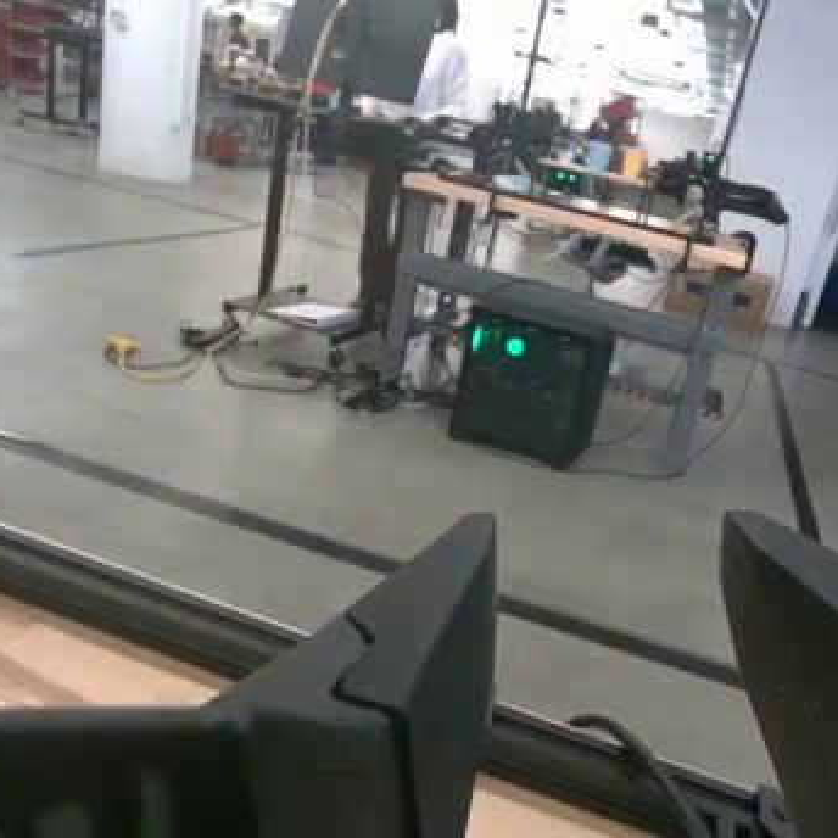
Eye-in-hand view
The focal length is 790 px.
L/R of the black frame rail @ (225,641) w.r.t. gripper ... Left
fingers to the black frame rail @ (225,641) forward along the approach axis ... 19.2cm
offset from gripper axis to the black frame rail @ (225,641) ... 14.7cm left / 16.5cm down
